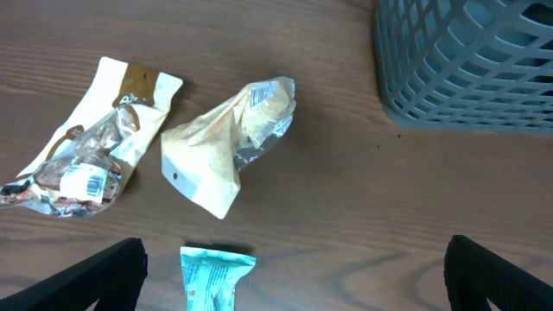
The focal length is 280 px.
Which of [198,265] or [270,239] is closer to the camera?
[198,265]

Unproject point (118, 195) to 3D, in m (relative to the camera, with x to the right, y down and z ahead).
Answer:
(-0.198, 0.049, 0.346)

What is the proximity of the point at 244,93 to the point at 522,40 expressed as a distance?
274mm

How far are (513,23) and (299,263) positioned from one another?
0.993ft

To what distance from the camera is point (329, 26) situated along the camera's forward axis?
46.3cm

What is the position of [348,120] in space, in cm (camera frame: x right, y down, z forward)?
(10.2, -5.2, 40.9)

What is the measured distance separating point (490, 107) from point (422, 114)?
7.1 cm

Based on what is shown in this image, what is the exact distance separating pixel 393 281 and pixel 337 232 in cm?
8.9

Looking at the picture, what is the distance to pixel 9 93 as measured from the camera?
37.6 centimetres

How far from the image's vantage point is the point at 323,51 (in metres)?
0.445

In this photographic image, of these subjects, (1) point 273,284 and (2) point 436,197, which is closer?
(1) point 273,284

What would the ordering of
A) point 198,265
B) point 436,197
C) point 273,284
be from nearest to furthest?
point 198,265 → point 273,284 → point 436,197

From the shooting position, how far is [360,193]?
377 millimetres

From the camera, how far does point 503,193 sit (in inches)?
15.56

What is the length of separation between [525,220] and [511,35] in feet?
0.995

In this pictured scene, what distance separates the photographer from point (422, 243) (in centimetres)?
36.2

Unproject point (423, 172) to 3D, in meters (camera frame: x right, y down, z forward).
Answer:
(0.205, 0.023, 0.394)

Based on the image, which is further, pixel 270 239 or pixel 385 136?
pixel 385 136

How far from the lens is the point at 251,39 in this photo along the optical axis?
1.442 ft

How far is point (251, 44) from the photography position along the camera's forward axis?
43.7 cm

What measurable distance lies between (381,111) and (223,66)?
246 millimetres

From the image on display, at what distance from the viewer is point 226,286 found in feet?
0.958

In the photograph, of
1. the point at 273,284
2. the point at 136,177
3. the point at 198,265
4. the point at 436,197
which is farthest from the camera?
the point at 436,197
